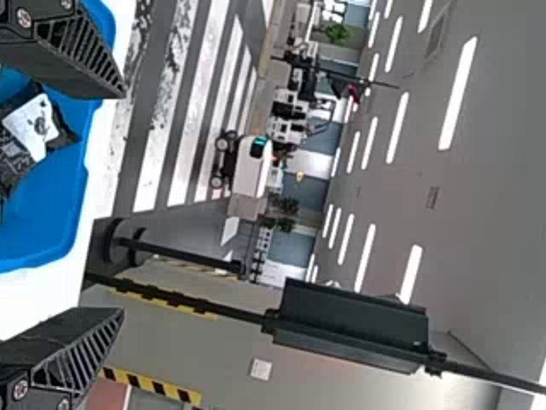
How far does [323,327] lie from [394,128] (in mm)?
5569

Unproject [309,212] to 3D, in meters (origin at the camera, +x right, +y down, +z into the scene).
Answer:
(1.130, 0.236, 11.587)

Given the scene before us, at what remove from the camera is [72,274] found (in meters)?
0.643

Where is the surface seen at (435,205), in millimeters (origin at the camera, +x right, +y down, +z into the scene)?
(1845, 8, 4248)

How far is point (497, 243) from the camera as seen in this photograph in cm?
286.7

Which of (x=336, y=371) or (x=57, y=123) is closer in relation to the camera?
(x=57, y=123)

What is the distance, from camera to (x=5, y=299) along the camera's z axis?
0.497 m

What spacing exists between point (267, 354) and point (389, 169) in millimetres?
4859

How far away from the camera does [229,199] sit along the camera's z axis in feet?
21.635

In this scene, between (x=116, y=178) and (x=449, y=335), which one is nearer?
(x=116, y=178)

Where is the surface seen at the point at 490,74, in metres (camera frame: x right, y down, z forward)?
(2.166, -1.305, 3.727)

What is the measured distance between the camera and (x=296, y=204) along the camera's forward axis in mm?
11581

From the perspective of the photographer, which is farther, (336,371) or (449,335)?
(449,335)

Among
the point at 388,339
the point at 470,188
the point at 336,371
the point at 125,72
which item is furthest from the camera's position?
the point at 470,188

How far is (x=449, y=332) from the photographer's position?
3244mm

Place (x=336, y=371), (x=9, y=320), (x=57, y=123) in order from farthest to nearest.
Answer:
(x=336, y=371)
(x=9, y=320)
(x=57, y=123)

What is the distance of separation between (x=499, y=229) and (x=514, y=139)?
0.750m

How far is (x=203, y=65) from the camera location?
11.209ft

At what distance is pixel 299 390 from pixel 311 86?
27.555 ft

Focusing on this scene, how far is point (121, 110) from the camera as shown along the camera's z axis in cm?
215.7

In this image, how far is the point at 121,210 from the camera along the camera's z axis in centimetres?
247.8

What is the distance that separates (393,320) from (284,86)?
19.542ft

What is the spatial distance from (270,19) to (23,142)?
21.959ft
